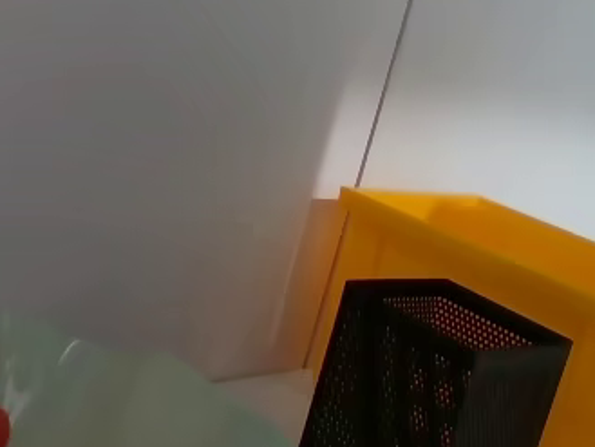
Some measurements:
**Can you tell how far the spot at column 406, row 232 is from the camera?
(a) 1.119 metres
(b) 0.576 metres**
(b)

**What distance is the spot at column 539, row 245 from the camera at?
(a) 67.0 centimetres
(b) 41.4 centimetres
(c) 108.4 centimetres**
(a)

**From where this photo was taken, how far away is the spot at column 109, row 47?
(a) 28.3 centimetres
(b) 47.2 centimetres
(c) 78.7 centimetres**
(b)

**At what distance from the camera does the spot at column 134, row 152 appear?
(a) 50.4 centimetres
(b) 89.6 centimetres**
(a)

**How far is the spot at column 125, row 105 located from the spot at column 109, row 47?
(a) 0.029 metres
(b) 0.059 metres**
(a)

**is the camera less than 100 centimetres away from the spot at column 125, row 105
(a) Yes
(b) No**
(a)

